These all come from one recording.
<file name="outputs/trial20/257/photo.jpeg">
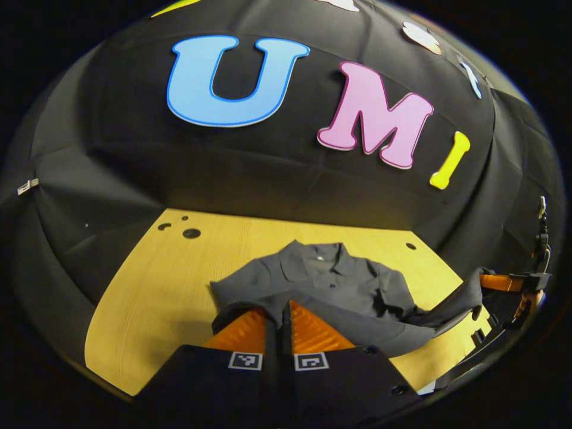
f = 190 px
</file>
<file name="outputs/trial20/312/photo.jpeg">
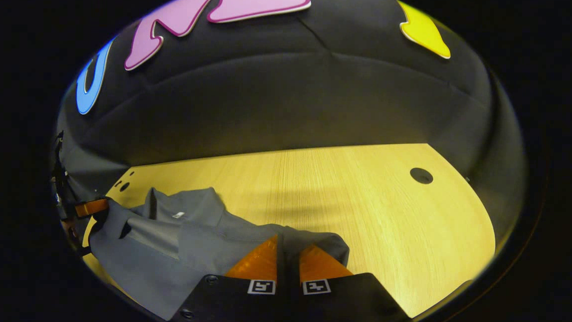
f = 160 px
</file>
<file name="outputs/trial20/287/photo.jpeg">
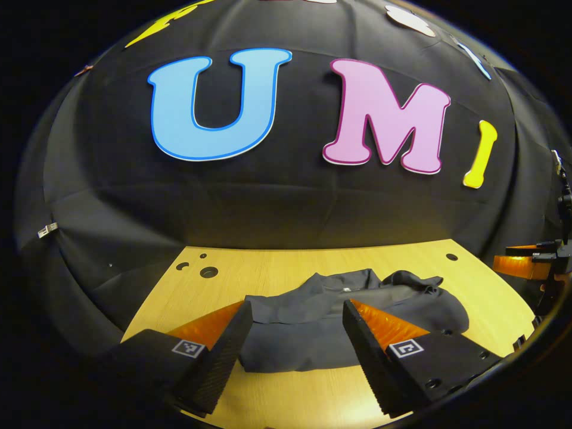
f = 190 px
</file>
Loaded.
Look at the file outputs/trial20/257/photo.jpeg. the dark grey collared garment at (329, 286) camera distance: 41.2 centimetres
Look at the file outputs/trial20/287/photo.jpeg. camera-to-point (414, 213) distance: 50.7 centimetres
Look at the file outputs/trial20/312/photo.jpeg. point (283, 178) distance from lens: 29.8 centimetres
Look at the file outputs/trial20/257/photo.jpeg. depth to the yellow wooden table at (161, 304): 27.3 centimetres
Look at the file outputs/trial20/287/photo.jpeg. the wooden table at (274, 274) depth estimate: 49.1 centimetres
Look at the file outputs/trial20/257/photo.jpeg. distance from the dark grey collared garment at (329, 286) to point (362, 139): 44.6 centimetres
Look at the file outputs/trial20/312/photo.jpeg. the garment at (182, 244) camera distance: 14.3 centimetres
